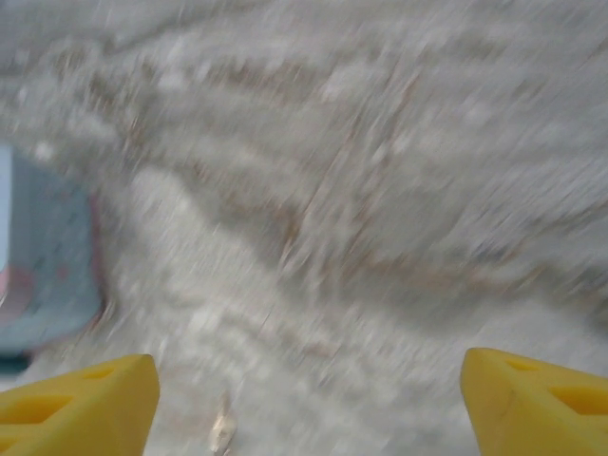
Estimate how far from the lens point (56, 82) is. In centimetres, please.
About 41.3 centimetres.
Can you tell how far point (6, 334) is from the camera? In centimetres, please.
About 24.9 centimetres from the camera.
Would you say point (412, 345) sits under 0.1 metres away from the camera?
No.
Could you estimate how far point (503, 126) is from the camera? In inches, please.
9.2 inches or so.
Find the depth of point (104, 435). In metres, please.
It's about 0.072 metres away.
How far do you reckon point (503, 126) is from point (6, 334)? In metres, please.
Roughly 0.355 metres in a straight line.
